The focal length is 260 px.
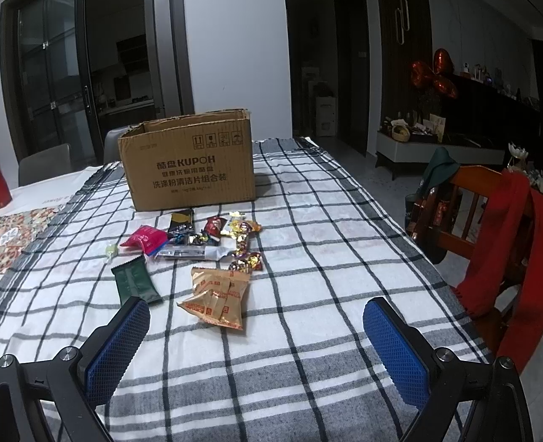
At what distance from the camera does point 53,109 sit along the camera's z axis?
4.199 ft

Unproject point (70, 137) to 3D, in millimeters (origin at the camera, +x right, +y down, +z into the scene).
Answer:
(-1490, -626, 1437)

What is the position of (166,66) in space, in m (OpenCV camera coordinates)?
(-0.670, -1.015, 1.380)

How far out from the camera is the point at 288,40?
128.2 cm

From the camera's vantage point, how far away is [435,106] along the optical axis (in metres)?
2.161

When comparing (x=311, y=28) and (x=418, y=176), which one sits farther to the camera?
(x=311, y=28)

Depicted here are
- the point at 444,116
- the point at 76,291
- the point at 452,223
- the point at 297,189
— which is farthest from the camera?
the point at 444,116

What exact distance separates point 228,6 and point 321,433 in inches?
68.33

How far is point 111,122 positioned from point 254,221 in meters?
3.661

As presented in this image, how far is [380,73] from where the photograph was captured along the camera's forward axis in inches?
84.67

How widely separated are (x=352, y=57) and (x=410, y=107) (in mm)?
1044

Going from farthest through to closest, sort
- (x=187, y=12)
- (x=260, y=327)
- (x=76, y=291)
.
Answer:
(x=187, y=12) > (x=76, y=291) > (x=260, y=327)

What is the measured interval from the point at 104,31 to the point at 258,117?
125.56 inches

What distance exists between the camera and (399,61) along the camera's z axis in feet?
6.619

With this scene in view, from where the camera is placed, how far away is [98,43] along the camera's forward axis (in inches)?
96.71

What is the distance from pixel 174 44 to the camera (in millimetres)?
1241

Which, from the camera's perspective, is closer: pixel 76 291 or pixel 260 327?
pixel 260 327

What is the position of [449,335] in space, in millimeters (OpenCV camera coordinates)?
(195, 122, 213)

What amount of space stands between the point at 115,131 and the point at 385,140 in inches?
90.86

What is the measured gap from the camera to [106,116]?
2.910 metres

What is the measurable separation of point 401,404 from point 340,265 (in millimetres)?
191

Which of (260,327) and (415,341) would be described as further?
(260,327)

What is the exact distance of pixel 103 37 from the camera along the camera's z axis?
2.435 metres
